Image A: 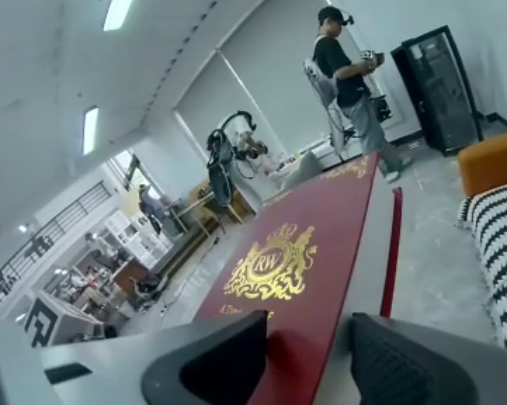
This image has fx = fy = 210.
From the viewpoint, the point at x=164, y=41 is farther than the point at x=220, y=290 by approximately two hundred fifty-five centimetres.
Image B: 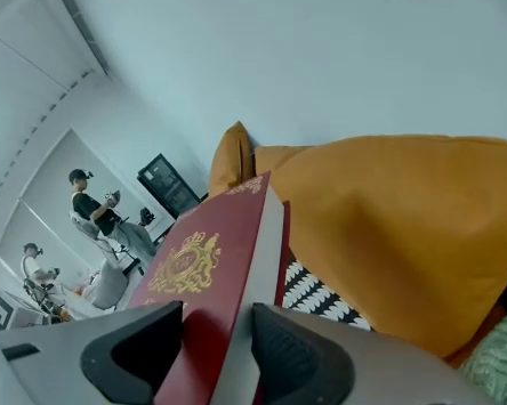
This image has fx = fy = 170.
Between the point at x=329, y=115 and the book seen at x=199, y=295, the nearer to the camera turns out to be the book seen at x=199, y=295.
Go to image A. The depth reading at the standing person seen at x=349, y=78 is one hundred thirty-one centimetres.
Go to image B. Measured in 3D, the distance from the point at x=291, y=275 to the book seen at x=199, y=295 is forty-eight centimetres.
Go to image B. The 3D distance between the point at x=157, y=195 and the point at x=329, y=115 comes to two hundred six centimetres.
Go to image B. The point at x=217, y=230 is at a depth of twelve centimetres.
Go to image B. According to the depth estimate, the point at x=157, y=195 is one hundred ninety-four centimetres from the camera.
